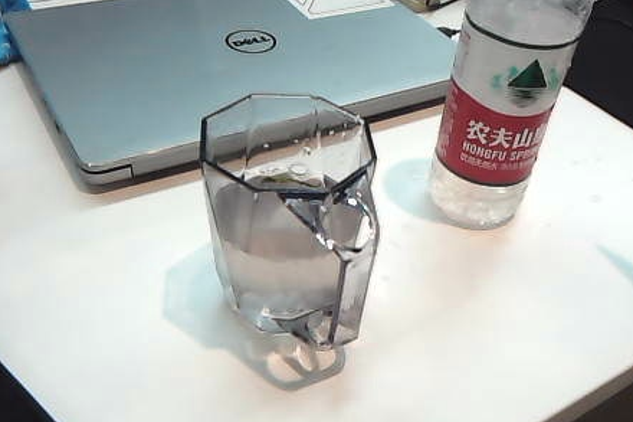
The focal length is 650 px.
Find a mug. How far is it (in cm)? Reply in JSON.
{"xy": [291, 229], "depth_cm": 27.7}
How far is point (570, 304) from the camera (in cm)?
37.8
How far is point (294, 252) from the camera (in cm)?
28.6
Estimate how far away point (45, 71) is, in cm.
46.2
